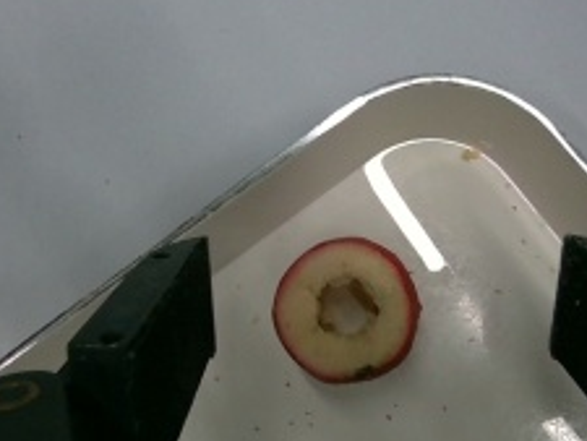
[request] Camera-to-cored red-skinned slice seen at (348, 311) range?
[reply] 112 millimeters
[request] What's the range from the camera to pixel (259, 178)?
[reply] 119 millimeters
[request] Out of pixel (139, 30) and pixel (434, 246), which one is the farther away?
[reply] Pixel (139, 30)
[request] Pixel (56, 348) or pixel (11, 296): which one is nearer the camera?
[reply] Pixel (56, 348)
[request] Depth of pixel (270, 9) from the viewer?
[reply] 146 millimeters
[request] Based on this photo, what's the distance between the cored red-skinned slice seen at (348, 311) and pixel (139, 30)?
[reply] 92 millimeters
